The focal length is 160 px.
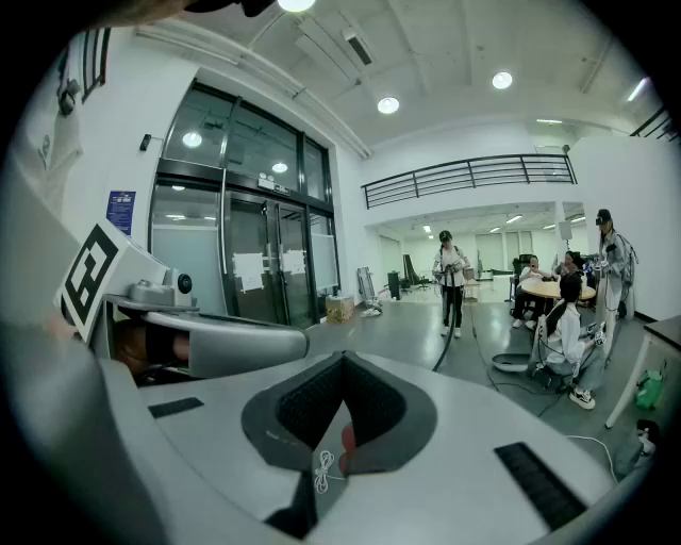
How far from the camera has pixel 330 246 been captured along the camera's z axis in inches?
151.07

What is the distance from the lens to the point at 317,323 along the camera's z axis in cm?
326.9

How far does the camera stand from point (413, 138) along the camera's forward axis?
12.251ft

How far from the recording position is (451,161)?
3.334 m

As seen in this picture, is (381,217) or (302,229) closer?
(302,229)

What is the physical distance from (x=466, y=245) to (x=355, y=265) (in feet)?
21.369

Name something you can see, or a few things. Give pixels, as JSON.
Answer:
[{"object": "glass doors", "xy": [251, 271]}]

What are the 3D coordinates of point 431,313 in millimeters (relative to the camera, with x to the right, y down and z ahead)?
(1939, 912, 3236)

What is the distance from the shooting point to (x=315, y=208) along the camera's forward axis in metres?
3.354

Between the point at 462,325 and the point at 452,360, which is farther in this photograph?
the point at 462,325

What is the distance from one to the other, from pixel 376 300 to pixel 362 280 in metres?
0.641

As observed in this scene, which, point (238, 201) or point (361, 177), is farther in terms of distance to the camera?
point (361, 177)

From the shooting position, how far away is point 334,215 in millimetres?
3902

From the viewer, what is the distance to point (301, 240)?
3.059 m

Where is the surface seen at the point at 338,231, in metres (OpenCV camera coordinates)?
(-0.110, -0.997, 3.878)

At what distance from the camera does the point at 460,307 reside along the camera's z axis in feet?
6.624

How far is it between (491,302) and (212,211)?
19.375 ft

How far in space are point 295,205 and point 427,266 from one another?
6349mm
